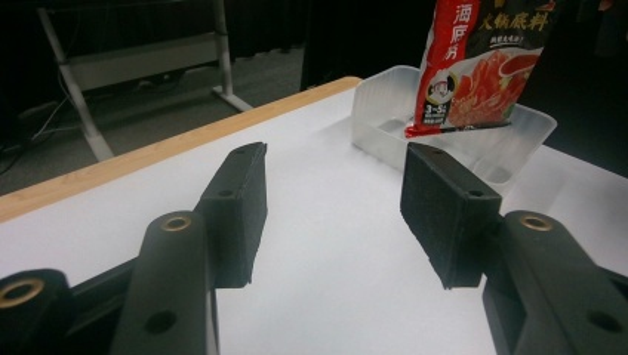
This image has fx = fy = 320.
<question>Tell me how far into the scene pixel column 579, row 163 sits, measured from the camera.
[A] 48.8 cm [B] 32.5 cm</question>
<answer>A</answer>
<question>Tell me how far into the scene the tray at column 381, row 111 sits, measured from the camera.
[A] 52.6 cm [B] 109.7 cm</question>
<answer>A</answer>
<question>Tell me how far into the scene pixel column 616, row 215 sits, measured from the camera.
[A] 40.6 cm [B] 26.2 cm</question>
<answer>A</answer>
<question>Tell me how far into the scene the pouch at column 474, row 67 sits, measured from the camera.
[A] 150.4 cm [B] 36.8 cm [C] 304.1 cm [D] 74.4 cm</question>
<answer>B</answer>
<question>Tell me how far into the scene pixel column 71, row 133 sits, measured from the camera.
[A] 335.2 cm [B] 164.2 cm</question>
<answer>B</answer>
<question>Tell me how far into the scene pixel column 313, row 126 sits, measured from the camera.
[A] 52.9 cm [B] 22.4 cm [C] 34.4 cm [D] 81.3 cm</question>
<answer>A</answer>
